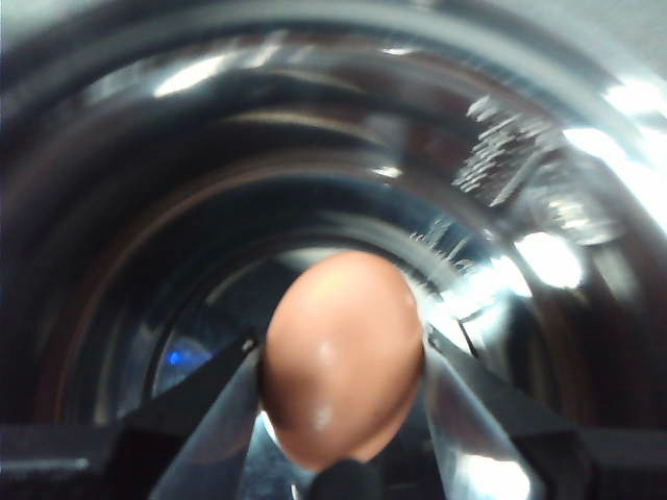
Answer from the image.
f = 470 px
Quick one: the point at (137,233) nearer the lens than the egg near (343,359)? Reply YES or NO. NO
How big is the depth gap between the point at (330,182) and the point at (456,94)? approx. 0.049 m
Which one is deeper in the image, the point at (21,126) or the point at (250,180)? the point at (250,180)
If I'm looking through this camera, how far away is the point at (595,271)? approx. 0.152 m
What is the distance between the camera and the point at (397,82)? approx. 0.153 m
